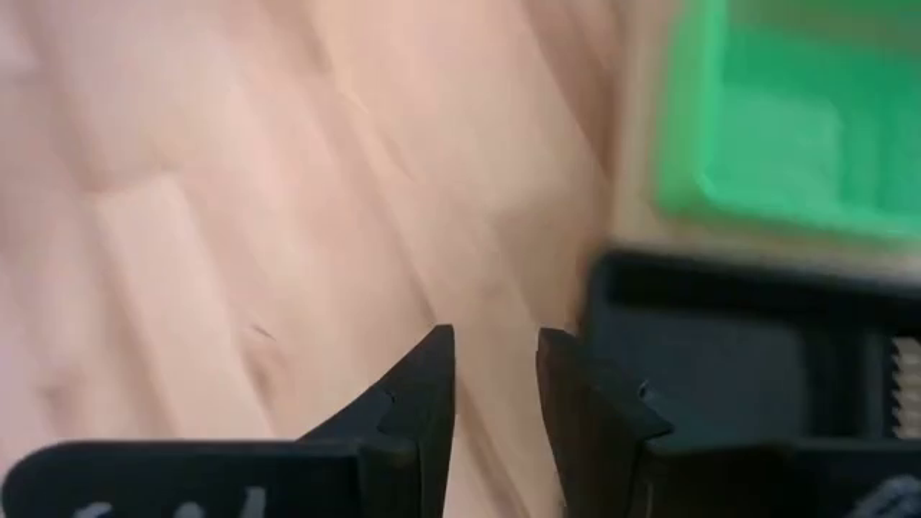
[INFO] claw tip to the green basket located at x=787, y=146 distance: 22 cm
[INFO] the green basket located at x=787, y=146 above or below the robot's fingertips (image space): above
